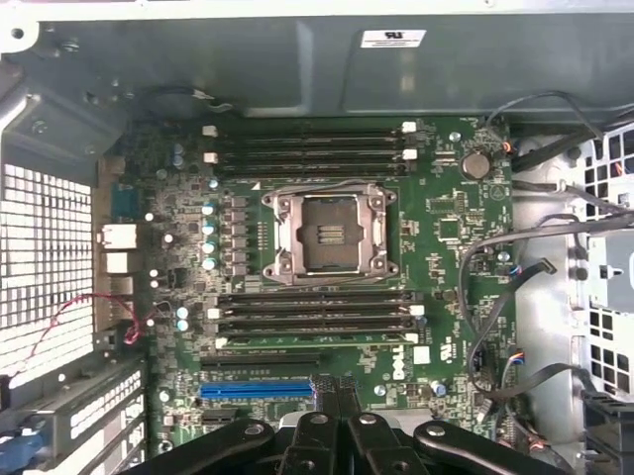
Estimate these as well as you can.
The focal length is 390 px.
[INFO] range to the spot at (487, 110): 300 millimetres
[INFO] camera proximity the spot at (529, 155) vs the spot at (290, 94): the spot at (290, 94)
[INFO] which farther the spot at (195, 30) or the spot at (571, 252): the spot at (571, 252)
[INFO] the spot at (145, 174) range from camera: 305 millimetres
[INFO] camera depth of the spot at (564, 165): 329 millimetres
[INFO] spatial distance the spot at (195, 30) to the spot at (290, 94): 97 millimetres
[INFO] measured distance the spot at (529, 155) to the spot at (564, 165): 36 millimetres
